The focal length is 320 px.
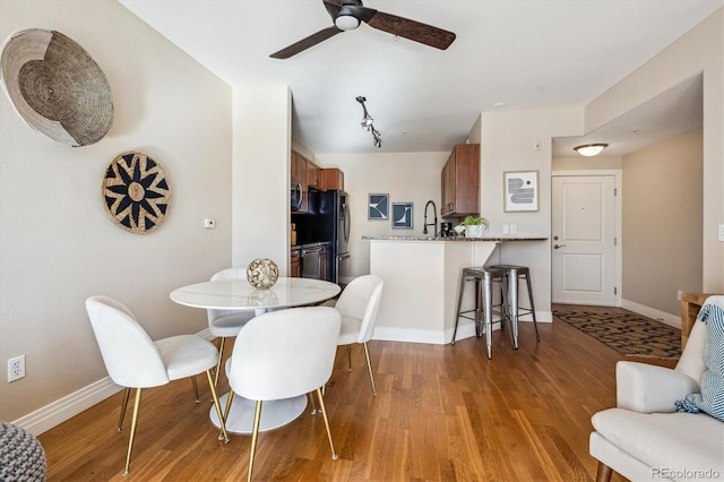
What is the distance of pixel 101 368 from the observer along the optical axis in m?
2.06

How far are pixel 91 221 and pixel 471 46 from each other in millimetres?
2991

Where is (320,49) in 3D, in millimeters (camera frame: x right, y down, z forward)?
(-339, -1574, 2611)

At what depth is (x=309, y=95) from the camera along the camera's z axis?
3.53 metres

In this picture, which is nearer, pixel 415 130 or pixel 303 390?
pixel 303 390

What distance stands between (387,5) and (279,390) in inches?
93.0

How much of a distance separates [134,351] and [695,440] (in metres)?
2.11

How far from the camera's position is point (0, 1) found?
1.54 metres

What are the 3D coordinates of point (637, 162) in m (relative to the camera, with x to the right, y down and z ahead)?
(3.84, -1.09, 4.43)

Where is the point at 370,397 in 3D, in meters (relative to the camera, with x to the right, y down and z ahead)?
(0.06, 1.03, 2.09)

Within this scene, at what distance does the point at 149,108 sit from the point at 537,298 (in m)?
4.41

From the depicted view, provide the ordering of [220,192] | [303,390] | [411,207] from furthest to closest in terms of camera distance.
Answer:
1. [411,207]
2. [220,192]
3. [303,390]

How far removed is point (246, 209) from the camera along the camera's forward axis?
3387 millimetres

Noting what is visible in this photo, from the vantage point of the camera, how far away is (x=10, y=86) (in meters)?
1.53

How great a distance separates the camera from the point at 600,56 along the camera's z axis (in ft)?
8.84

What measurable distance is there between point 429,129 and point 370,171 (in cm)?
170

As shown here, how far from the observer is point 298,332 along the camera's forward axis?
1.28 m

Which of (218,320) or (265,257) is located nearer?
(218,320)

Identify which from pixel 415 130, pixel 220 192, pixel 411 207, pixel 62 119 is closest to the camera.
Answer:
pixel 62 119

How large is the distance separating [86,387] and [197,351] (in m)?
0.94

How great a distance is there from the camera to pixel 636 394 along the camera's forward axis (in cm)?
123

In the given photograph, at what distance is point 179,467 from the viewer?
1445 mm

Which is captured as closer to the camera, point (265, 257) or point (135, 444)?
point (135, 444)
